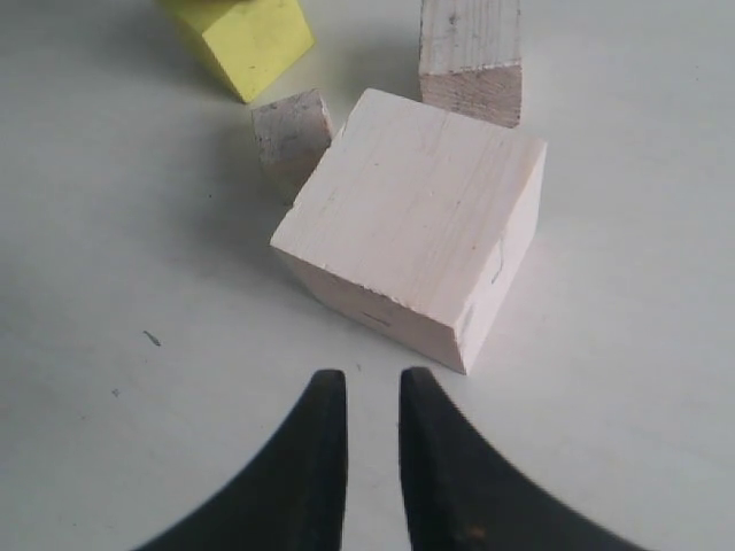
1. Gripper pointing at the small tan wooden cube near (292, 126) with under 28 mm of offset from its axis?
Nope.
2. Check: the large pale wooden cube near (407, 232) lies to the left of the end effector?
Nope.
3. how far left right up down to get on the yellow cube near (246, 40)
(Unit: millimetres) A rough figure will do.
68 mm left, 74 mm up.
4. Find how much the large pale wooden cube near (407, 232) is above or below the end effector axis, per the wrist camera. (Unit: millimetres) A rough figure will do.
8 mm up.
5. How far is the small tan wooden cube near (292, 126) beyond where the jaws currently end, along the gripper axis? (Unit: millimetres) A rough figure will do.
About 200 mm.
